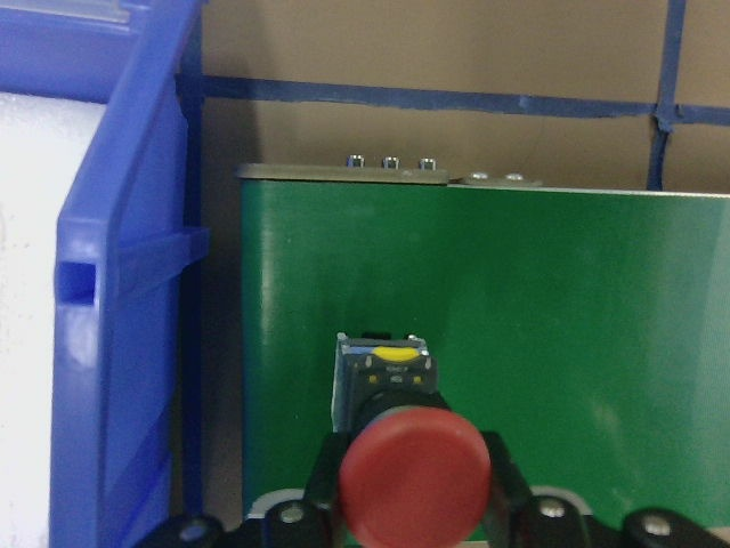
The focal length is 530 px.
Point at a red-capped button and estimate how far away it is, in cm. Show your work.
Pixel: (416, 468)
Edges: (339, 477), (489, 477)
Span in the image = 489 - 339 = 150 px
Real span: about 3.6 cm
Depth = focal length * real span / span in the image = 530 * 3.6 / 150 = 12.7 cm
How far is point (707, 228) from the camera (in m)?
0.222
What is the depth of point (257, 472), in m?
0.213
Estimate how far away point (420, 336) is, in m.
0.212
